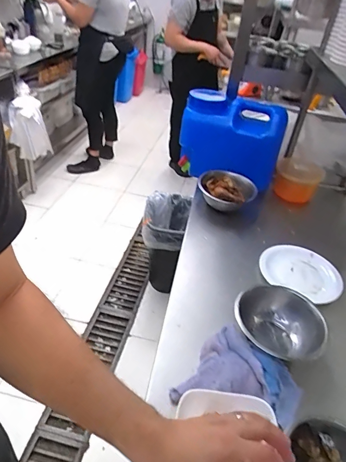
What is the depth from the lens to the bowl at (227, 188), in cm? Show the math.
Edges: (198, 188), (257, 188)
Actual size across the line of sight ≈ 17.0 cm
Size in pixels = 257 − 198 = 59 px
Focal length ≈ 350 px
Depth = focal length × actual size ÷ size in pixels = 350 × 17.0 ÷ 59 = 100.8 cm
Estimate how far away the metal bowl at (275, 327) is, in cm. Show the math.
Edges: (237, 322), (326, 323)
Actual size across the line of sight ≈ 16.6 cm
Size in pixels = √((326 − 237)² + (323 − 322)²) = 89 px
Depth = focal length × actual size ÷ size in pixels = 350 × 16.6 ÷ 89 = 65.3 cm
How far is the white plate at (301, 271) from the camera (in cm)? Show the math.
Edges: (260, 255), (343, 292)
Actual size across the line of sight ≈ 21.3 cm
Size in pixels = √((343 − 260)² + (292 − 255)²) = 91 px
Depth = focal length × actual size ÷ size in pixels = 350 × 21.3 ÷ 91 = 81.9 cm
